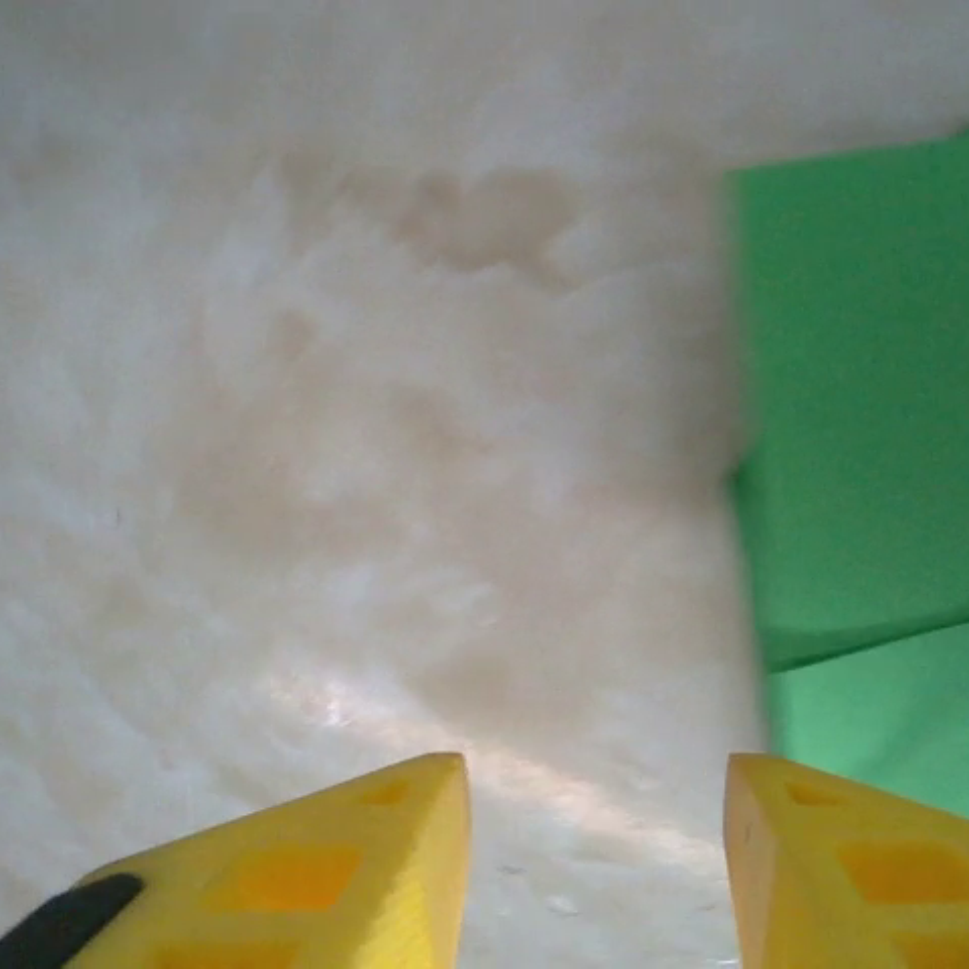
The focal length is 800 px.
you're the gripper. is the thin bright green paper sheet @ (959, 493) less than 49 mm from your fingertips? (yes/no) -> No
